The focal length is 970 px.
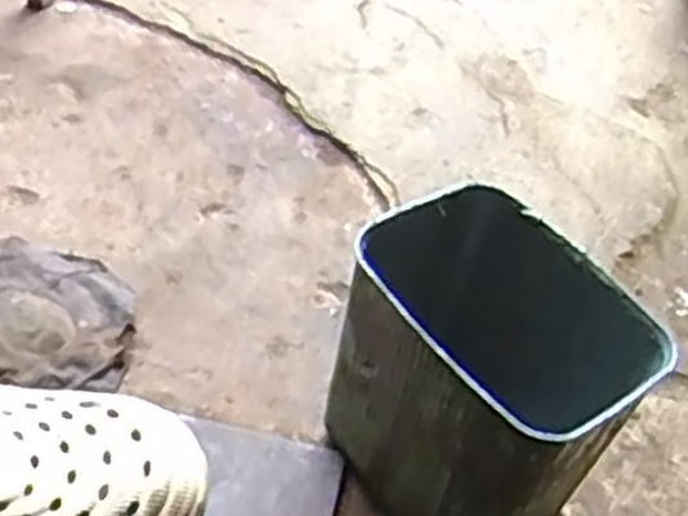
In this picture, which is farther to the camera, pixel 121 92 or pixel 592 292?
pixel 121 92

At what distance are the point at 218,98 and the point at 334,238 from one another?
20.5 centimetres

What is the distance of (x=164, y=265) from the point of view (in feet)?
2.380

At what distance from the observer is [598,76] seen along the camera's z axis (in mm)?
967

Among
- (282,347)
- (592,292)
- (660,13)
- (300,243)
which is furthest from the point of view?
(660,13)

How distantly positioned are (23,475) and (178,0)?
649 mm

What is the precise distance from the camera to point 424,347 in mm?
471

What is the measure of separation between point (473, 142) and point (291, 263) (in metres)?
0.231

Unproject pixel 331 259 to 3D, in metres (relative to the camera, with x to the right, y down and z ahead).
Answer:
(-0.009, 0.002, 0.745)

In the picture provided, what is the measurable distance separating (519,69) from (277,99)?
25.9 centimetres

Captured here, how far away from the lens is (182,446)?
523mm

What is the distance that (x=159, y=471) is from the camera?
50.1 cm

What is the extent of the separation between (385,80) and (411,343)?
1.686 feet

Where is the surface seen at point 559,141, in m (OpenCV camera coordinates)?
(0.198, -0.107, 0.883)

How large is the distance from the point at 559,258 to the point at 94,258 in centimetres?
35.5

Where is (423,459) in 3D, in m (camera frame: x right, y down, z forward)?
(0.044, 0.112, 0.532)

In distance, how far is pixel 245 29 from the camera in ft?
3.206

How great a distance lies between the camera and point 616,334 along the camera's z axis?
0.513 m

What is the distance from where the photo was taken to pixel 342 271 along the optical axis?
736 millimetres

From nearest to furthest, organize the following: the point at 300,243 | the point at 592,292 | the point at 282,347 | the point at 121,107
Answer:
the point at 592,292 < the point at 282,347 < the point at 300,243 < the point at 121,107

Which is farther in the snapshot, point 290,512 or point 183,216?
point 183,216

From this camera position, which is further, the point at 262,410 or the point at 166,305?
the point at 166,305

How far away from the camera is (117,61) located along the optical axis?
0.935 m
